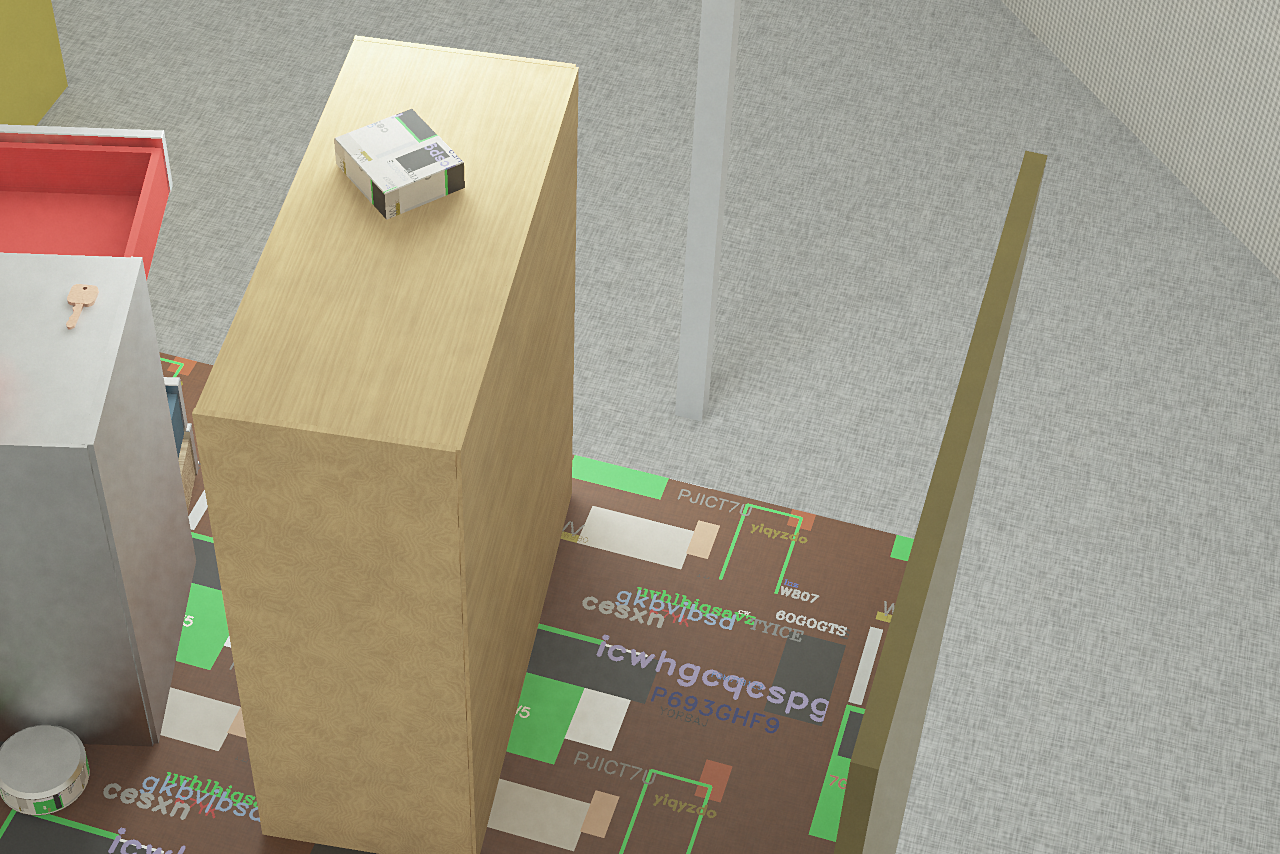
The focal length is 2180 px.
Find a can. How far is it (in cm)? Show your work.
Pixel: (42, 769)
Edge pixels: (44, 724), (44, 814)
Apparent span = 814 − 724 = 90 px
Real span ≈ 8.8 cm
Distance = focal length × real span / apparent span = 2180 × 8.8 / 90 = 213.2 cm
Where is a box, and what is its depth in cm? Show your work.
Pixel: (399, 163)
Edge pixels: (353, 181), (446, 144)
Apparent span = √((446 − 353)² + (181 − 144)²) = 100 px
Real span ≈ 8.3 cm
Distance = focal length × real span / apparent span = 2180 × 8.3 / 100 = 180.9 cm
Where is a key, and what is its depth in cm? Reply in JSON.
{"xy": [80, 300], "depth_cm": 191.2}
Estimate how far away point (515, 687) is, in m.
2.12
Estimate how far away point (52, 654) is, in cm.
200.2
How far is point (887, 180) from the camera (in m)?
3.85
